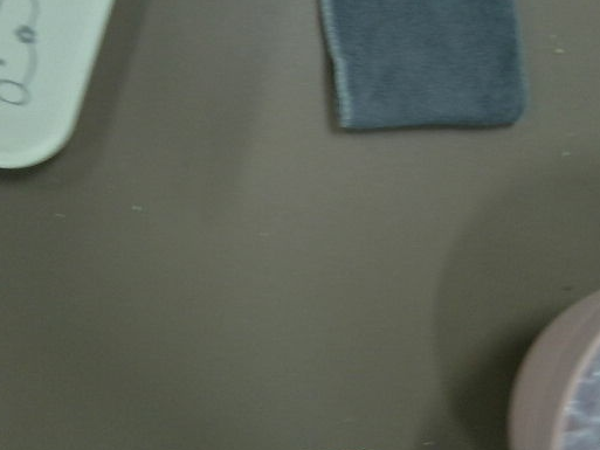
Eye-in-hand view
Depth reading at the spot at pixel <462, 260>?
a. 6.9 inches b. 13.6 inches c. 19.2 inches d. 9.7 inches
b
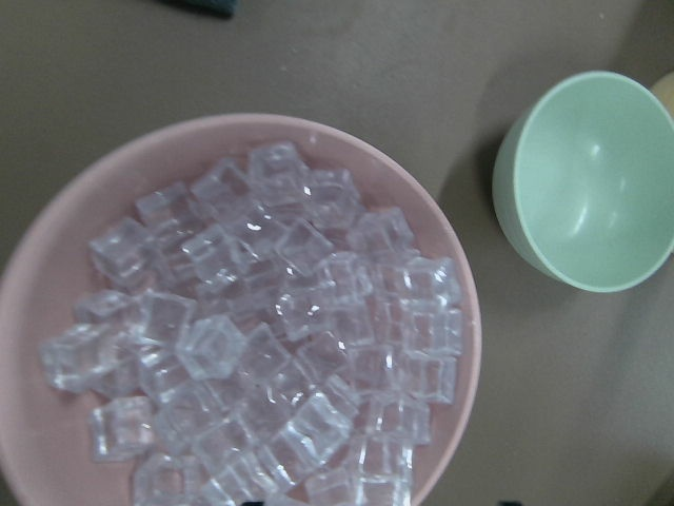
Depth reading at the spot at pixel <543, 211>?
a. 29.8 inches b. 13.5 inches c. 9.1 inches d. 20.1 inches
b
